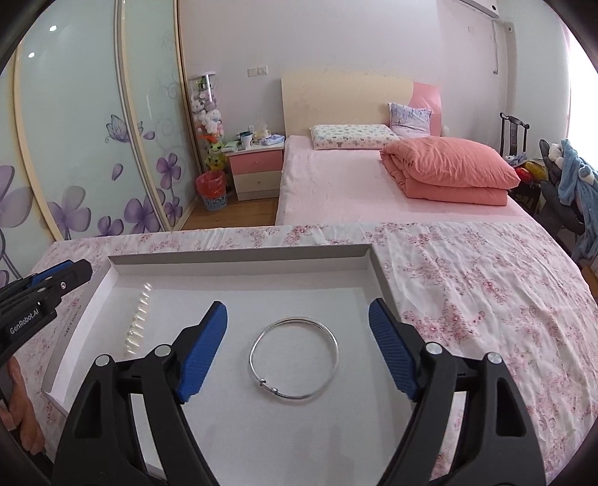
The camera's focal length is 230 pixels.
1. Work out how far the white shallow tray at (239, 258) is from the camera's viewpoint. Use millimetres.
226 millimetres
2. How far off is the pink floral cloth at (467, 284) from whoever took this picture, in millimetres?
200 millimetres
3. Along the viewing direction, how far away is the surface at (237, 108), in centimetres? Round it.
176 centimetres
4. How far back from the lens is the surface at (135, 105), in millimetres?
998 millimetres
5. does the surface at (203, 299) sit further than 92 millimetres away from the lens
yes
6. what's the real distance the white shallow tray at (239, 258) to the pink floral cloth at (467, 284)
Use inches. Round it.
10 inches
